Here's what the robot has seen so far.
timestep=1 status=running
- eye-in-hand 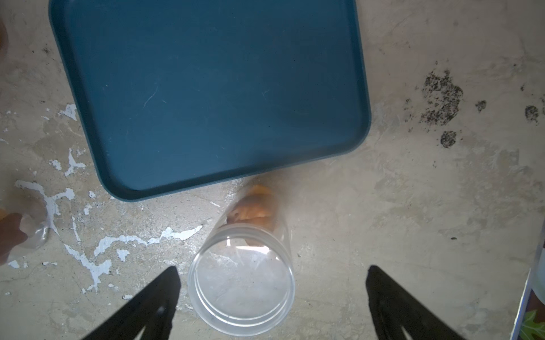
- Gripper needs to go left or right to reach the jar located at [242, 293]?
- Left
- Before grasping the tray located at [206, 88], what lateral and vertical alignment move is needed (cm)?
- Left by 7.4 cm, up by 6.8 cm
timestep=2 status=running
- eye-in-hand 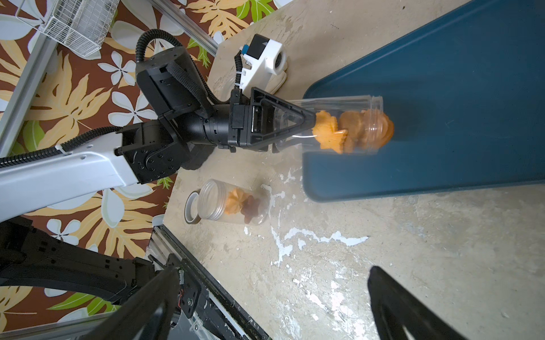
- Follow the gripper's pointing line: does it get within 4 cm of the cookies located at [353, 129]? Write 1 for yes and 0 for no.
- 0
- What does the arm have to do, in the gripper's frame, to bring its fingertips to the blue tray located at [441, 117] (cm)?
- Right by 21.0 cm, up by 3.5 cm, forward by 17.8 cm
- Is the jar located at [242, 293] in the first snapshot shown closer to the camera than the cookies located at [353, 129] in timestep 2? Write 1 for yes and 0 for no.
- 1
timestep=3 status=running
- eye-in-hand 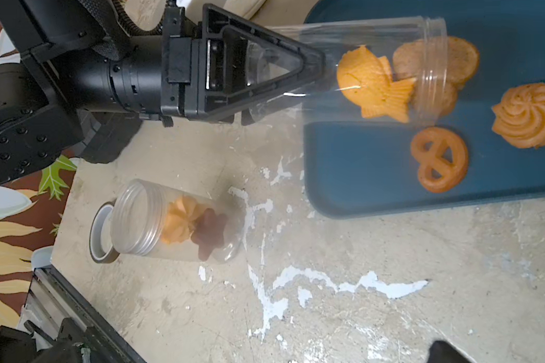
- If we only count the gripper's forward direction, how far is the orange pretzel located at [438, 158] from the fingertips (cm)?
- 17.6 cm
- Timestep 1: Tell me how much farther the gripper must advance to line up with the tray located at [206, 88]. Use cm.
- 16.3 cm
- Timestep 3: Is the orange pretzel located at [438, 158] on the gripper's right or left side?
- Right
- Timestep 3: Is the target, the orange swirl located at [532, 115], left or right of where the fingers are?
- Right
